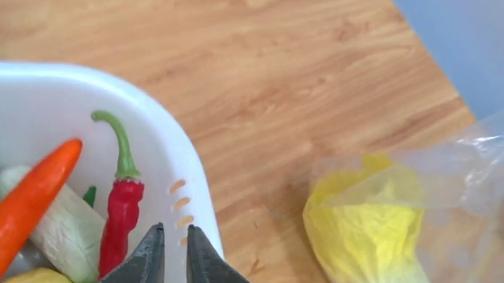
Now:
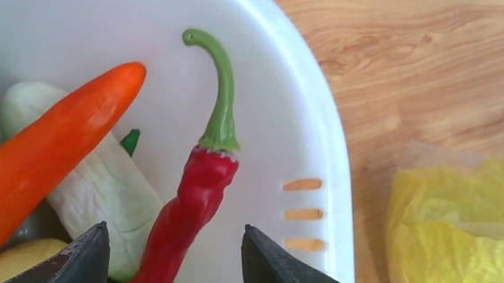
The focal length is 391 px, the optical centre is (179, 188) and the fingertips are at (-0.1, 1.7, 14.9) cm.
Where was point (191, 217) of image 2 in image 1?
[119, 225]
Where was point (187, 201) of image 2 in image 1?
[114, 215]
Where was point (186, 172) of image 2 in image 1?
[110, 197]
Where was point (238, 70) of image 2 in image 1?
[128, 129]
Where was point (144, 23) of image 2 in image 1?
[69, 114]
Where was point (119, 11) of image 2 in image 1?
[53, 110]
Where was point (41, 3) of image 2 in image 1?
[8, 116]
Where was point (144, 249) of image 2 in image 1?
[99, 257]
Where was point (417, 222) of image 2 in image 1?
[310, 211]
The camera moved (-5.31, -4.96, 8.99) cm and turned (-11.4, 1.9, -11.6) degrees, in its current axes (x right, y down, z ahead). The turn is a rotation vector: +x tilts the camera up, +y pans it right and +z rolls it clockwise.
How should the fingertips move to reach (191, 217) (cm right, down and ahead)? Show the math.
Match in image 1: (119, 225)
Lens distortion: small
With the camera's turn undone = (119, 225) rotated by (11.4, -1.9, 11.6) degrees = (107, 133)
Parallax in x = 107 - 191 = -84 px
Pixels from centre = 107 - 179 = -72 px
Depth = (focal length * move right - pixels from centre * move ahead) / parallax = (391 * (-5.31) - (-72) * 8.99) / (-84) = (-2076.21 - (-647.28)) / (-84) = -1428.93 / (-84) = 17.0 cm
Right of the camera = (x - centre x) * depth / focal length = (191 - 179) * 17.0 / 391 = 0.5 cm
Down from the camera = (y - centre y) * depth / focal length = (217 - 188) * 17.0 / 391 = 1.3 cm
Offset = (right, down, depth) - fingertips = (0.5, 1.3, 17.0) - (-0.1, 1.7, 14.9) = (0.6, -0.4, 2.1) cm
Between the fingers? no
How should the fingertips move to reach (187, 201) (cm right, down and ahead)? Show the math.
Match in image 1: (114, 215)
Lens distortion: small
With the camera's turn undone = (114, 215) rotated by (11.4, -1.9, 11.6) degrees = (104, 122)
Parallax in x = 104 - 187 = -83 px
Pixels from centre = 104 - 179 = -75 px
Depth = (focal length * move right - pixels from centre * move ahead) / parallax = (391 * (-5.31) - (-75) * 8.99) / (-83) = (-2076.21 - (-674.25)) / (-83) = -1401.96 / (-83) = 16.9 cm
Right of the camera = (x - centre x) * depth / focal length = (187 - 179) * 16.9 / 391 = 0.3 cm
Down from the camera = (y - centre y) * depth / focal length = (201 - 188) * 16.9 / 391 = 0.6 cm
Offset = (right, down, depth) - fingertips = (0.3, 0.6, 16.9) - (-0.1, 1.7, 14.9) = (0.4, -1.1, 2.0) cm
Between the fingers? no
